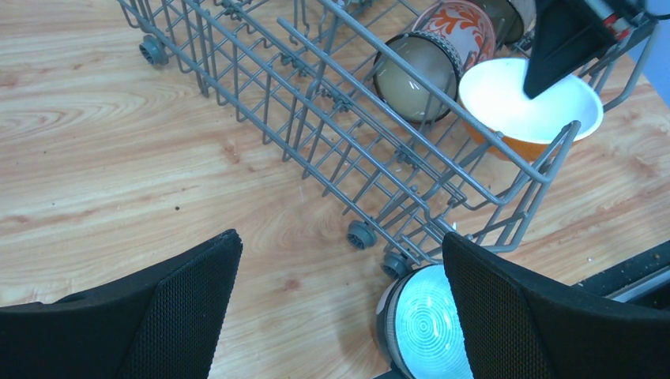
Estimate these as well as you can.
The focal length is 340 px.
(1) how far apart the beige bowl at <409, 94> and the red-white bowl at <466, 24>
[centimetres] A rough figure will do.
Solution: 11 centimetres or so.
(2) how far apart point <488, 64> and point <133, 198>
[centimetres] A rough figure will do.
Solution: 39 centimetres or so.
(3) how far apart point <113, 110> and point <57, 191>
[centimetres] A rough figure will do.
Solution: 11 centimetres or so.
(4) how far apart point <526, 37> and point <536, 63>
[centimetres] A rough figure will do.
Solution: 30 centimetres or so.
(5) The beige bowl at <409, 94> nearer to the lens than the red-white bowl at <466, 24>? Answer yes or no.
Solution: No
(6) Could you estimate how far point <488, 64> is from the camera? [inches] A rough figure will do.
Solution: 13 inches, roughly.
